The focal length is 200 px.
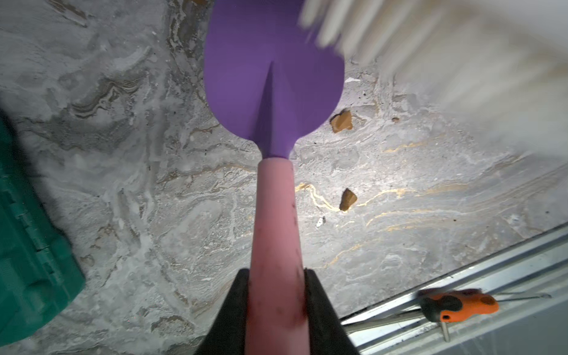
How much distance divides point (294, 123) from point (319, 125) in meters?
0.013

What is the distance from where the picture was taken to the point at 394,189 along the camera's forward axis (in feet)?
0.760

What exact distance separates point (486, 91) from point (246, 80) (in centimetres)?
25.8

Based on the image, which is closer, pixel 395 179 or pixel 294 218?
pixel 294 218

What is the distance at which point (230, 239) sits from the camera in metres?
0.238

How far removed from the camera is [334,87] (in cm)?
10.5

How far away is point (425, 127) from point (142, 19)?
30.4cm

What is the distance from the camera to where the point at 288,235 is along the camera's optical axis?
0.267 ft

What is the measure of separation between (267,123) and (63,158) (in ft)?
0.830

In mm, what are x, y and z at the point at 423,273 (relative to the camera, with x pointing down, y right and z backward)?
(108, 169, -255)

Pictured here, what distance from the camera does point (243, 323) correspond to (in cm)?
6.3

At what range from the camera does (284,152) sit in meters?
0.096

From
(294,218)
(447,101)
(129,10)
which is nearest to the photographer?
(294,218)

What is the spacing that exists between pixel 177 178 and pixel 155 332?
0.189 meters

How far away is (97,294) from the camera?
24.7 centimetres

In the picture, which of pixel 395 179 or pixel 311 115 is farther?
pixel 395 179

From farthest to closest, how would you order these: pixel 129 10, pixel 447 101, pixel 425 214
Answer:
pixel 425 214, pixel 447 101, pixel 129 10

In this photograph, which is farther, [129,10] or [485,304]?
[485,304]

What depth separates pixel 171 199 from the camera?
22.6 centimetres

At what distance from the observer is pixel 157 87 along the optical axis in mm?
201

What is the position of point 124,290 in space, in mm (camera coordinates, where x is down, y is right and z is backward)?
(126, -191, -247)

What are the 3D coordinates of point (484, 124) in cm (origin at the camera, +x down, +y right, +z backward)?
(-5.3, 21.6, -22.0)

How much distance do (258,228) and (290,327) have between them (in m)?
0.033
